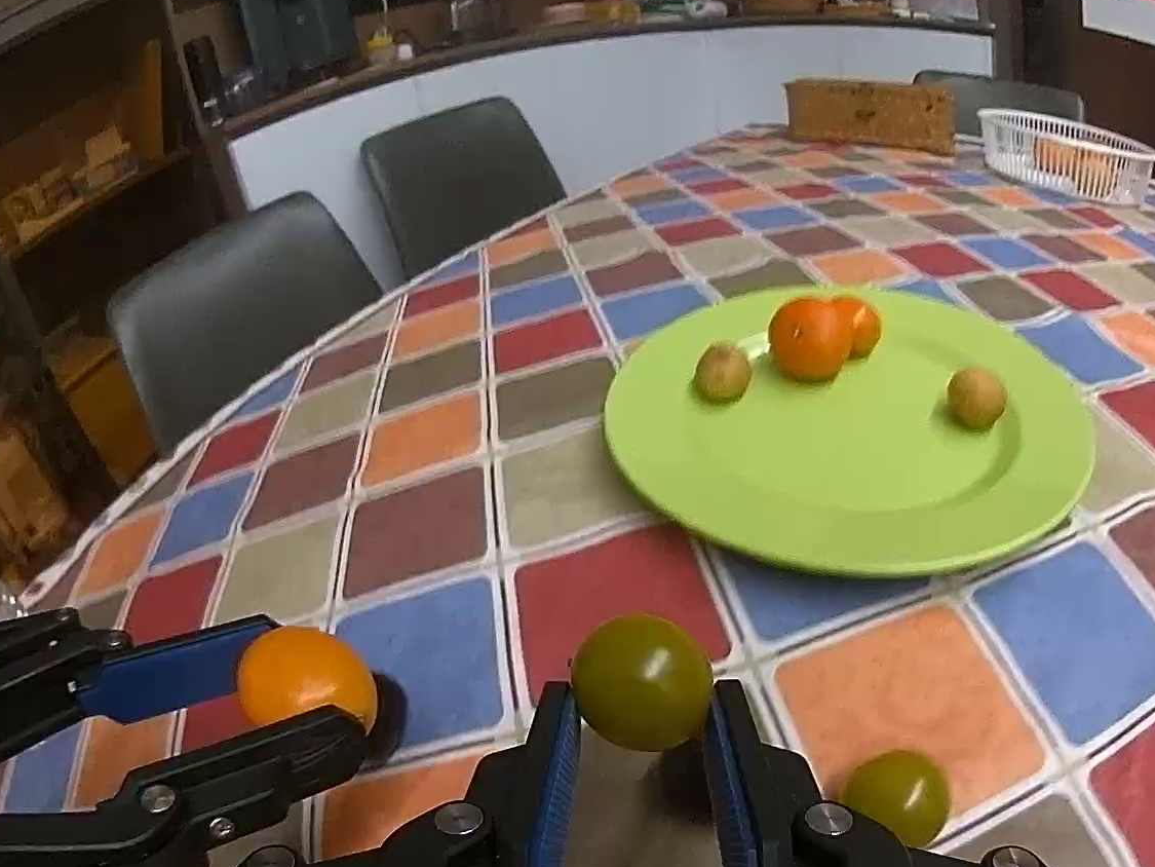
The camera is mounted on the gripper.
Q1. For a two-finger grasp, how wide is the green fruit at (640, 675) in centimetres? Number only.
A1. 2.5

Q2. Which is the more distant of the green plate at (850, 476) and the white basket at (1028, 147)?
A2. white basket

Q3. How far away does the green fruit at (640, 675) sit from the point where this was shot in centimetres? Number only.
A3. 10.9

